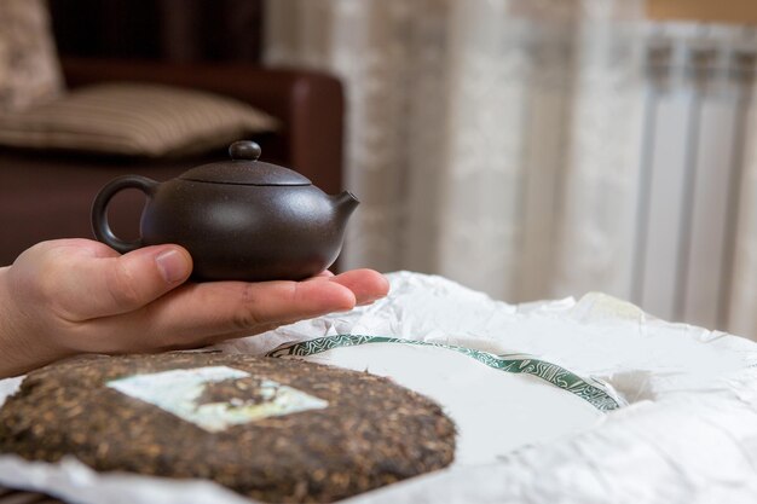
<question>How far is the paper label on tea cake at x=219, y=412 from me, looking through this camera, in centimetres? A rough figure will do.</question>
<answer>Maybe 75 centimetres.</answer>
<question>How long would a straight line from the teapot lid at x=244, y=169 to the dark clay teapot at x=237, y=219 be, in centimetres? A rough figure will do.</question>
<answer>It's about 3 centimetres.</answer>
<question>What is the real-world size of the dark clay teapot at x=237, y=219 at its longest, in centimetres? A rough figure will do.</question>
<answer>I'd put the dark clay teapot at x=237, y=219 at 12 centimetres.</answer>
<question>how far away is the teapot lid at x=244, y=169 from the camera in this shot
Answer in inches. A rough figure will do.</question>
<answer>35 inches.</answer>
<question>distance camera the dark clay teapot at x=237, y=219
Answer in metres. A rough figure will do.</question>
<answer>Estimated at 0.88 metres.</answer>
